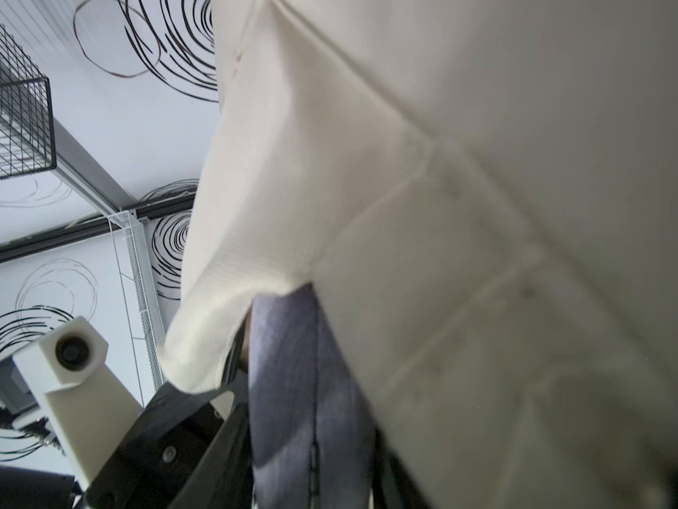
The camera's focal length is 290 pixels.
Input: depth of the point at x=1, y=319
Roughly is fine.
Output: 620 mm.
Input: Please report the distance between the lens and the point at x=213, y=68. Roughly is fine.
Output: 515 mm.
Input: So how far is the point at x=213, y=68 from the point at x=124, y=418? Roughly is fine.
Output: 558 mm.
Input: does the camera sit more than 47 mm from the point at x=266, y=420
Output: Yes.
Input: What is the distance between the point at x=1, y=319 and the point at x=67, y=173, measured point to point? Roughly is fine.
Output: 428 mm.
